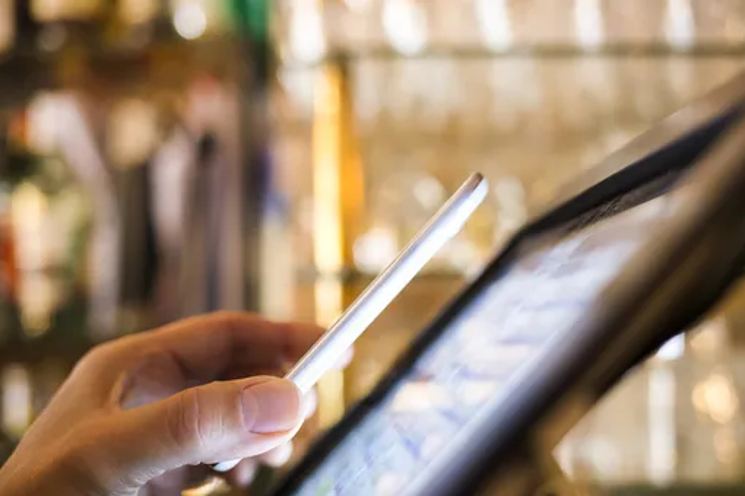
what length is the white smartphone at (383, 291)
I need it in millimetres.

around 132 millimetres

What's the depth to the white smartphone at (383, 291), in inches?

Roughly 16.2 inches.

